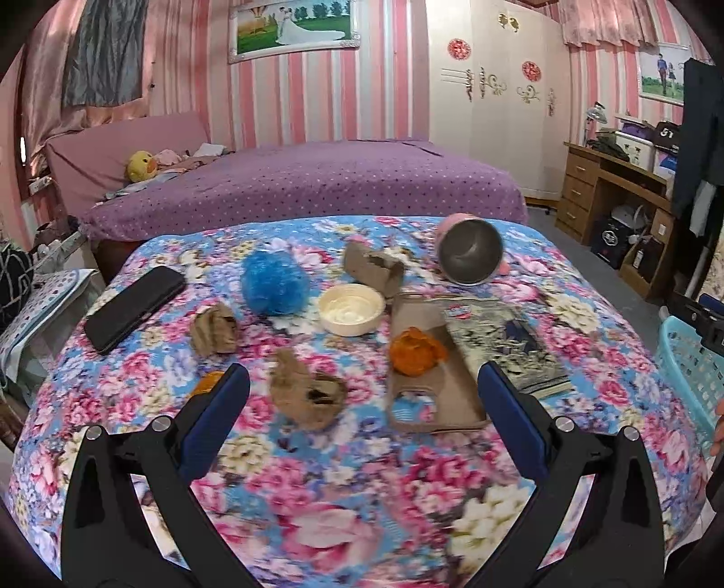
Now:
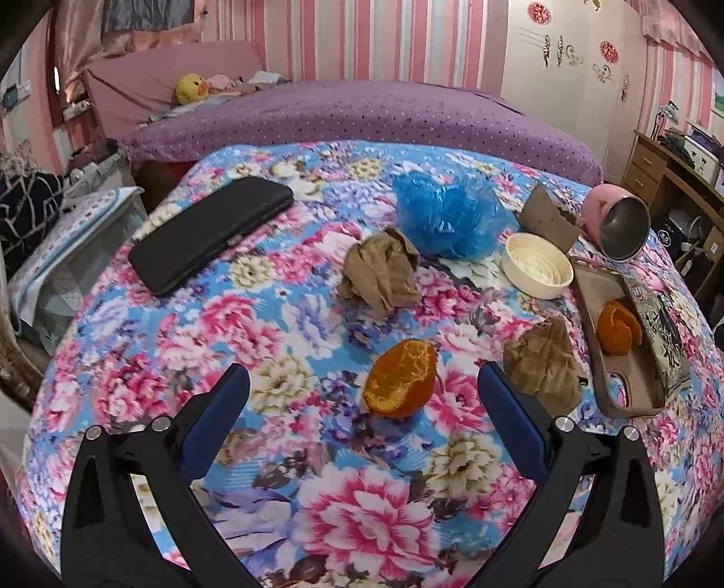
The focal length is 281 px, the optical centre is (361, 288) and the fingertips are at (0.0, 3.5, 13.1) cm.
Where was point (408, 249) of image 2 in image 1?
[223, 314]
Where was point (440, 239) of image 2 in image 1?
[256, 303]
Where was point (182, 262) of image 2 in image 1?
[114, 331]
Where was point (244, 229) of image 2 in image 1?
[152, 308]
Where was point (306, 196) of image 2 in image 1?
[196, 279]
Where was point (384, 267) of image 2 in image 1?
[208, 328]
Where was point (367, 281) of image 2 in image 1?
[199, 337]
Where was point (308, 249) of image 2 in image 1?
[186, 319]
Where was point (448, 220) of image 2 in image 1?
[259, 289]
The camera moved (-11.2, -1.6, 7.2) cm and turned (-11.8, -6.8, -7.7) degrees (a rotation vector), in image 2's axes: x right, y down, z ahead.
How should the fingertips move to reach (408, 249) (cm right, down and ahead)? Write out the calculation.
In image 1: (223, 314)
Lens distortion: too large to triangulate
Depth ≈ 15.3 cm
Right of the camera = (x − centre x) × depth / focal length = (408 − 361) × 15.3 / 281 = 2.6 cm
Down from the camera = (y − centre y) × depth / focal length = (249 − 288) × 15.3 / 281 = -2.1 cm
From the fingertips = (right, down, depth) − fingertips = (2.6, -2.1, 15.3) − (0.0, 3.5, 13.1) = (2.6, -5.6, 2.2) cm
Would the fingertips close on that exact spot? no
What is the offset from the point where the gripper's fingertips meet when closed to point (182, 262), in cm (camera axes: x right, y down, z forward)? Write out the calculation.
In image 1: (114, 331)
Lens distortion: too large to triangulate
Depth ≈ 17.1 cm
Right of the camera ≈ -12.9 cm
Down from the camera ≈ -1.8 cm
From the fingertips = (right, down, depth) − fingertips = (-12.9, -1.8, 17.1) − (0.0, 3.5, 13.1) = (-12.9, -5.3, 4.0) cm
Would the fingertips close on that exact spot? no
